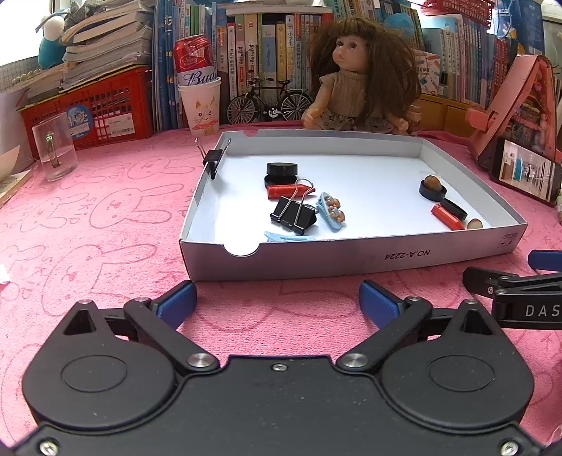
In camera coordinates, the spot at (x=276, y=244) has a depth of 14.7 cm.
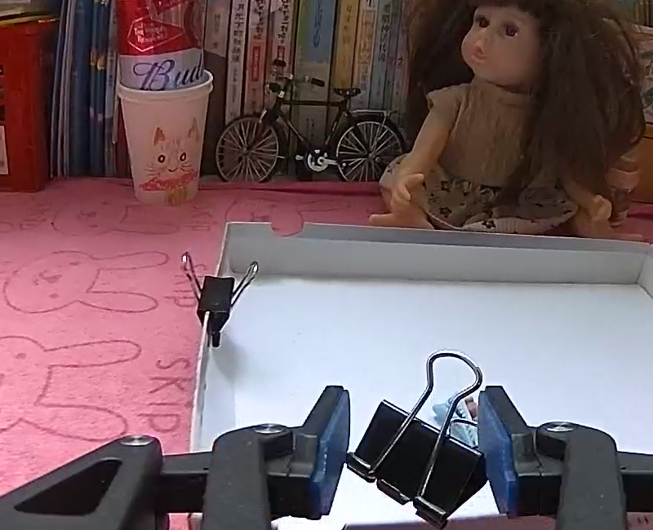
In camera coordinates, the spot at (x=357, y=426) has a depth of 26.3 cm.
